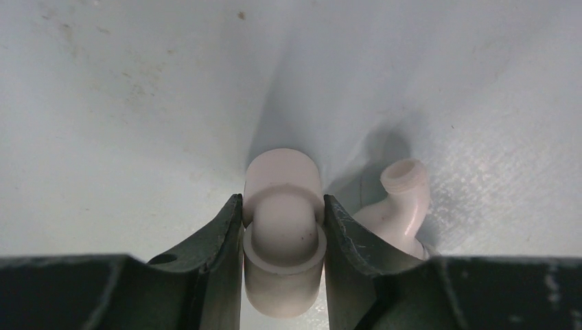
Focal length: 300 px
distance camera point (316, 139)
Maybe 14.2 centimetres.
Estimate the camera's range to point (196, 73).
12.8 centimetres from the camera.
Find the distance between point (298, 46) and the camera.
I'd say 11.9 centimetres.
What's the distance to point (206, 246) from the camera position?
Approximately 8.4 centimetres.
